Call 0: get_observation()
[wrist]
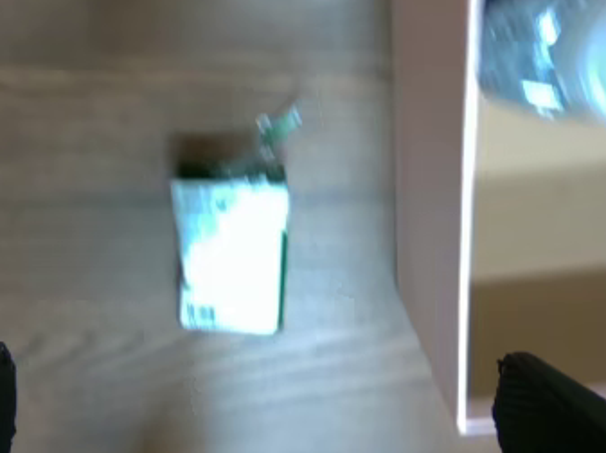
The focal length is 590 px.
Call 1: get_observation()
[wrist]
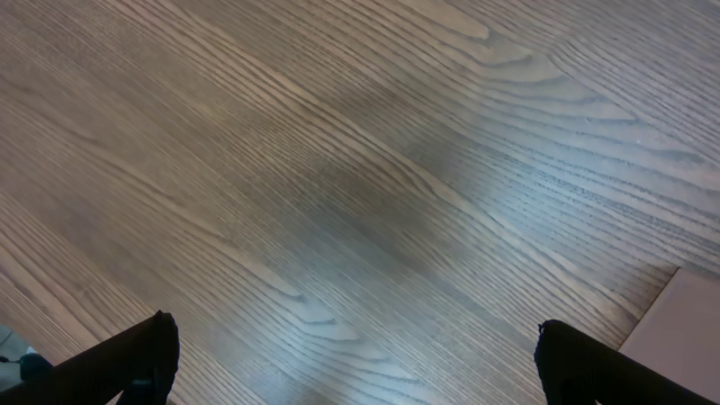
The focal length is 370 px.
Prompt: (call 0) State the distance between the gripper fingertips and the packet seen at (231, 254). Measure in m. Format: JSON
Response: {"estimate_m": 0.202}

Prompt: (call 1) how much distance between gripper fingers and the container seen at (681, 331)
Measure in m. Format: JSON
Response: {"estimate_m": 0.323}

